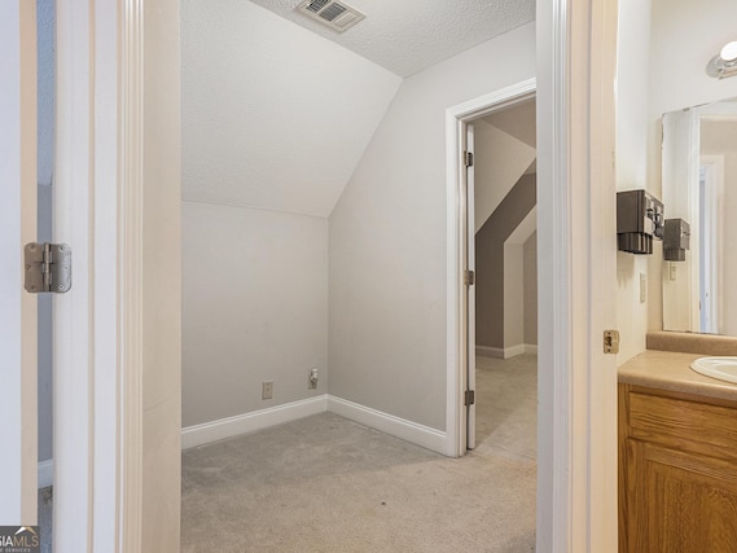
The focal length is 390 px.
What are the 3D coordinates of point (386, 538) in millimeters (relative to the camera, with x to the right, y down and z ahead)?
(77, 1101, 1640)

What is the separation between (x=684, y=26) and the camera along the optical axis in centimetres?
167

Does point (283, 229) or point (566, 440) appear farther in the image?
point (283, 229)

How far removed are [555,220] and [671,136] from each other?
3.95 ft

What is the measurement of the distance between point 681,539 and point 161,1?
6.39 feet

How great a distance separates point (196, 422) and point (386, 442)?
126 cm

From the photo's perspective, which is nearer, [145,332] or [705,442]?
[145,332]

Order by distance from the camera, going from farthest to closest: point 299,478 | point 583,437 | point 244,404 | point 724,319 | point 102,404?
point 244,404 > point 299,478 > point 724,319 > point 583,437 > point 102,404

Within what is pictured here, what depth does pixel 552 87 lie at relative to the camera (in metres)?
1.02

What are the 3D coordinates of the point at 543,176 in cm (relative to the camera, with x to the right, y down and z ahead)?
(49, -28, 109)

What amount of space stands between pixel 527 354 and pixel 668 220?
4.20 meters

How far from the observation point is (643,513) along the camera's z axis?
1.22 m

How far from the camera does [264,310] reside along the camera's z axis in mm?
2902

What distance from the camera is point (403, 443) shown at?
8.47 feet

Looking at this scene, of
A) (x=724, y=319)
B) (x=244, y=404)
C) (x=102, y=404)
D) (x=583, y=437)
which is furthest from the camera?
(x=244, y=404)

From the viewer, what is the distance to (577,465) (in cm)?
98

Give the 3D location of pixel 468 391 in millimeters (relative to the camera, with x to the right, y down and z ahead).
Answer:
(628, 725, 2446)

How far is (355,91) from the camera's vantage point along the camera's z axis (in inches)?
101

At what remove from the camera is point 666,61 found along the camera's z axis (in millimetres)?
1708

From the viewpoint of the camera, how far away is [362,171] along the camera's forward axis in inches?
117

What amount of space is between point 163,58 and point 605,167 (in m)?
1.07

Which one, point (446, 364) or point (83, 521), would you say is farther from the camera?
point (446, 364)

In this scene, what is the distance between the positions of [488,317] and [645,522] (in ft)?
14.1
